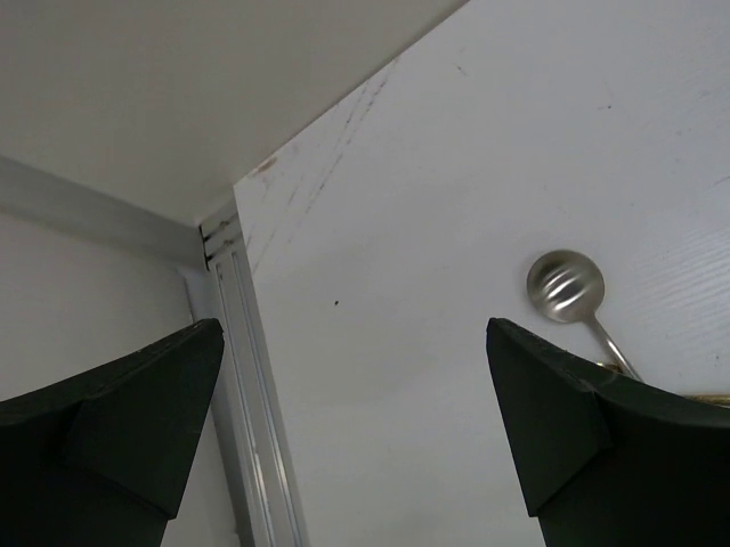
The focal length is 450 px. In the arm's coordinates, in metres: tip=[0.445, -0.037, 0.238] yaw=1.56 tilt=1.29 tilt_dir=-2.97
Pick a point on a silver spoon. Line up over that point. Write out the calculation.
Silver spoon: at (564, 285)
Spot straight below the gripper: (519, 388)
Offset right in the image ≈ 0.043 m
Offset up in the image ≈ 0.063 m
Image right, in the arm's axes = (cos(yaw), sin(yaw)) = (cos(1.56), sin(1.56)) = (0.011, 1.000)
Image up, in the arm's axes = (-sin(yaw), cos(yaw)) = (-1.000, 0.011)
Move = offset right × image right + offset up × image up = 0.043 × (0.011, 1.000) + 0.063 × (-1.000, 0.011) = (-0.063, 0.044) m
Target = tip + move = (0.445, -0.037) + (-0.063, 0.044) = (0.382, 0.007) m
Length of the move = √((-0.063)² + 0.044²) = 0.077 m
Lined up already (within 0.02 m)? 0.077 ≥ 0.02, so no
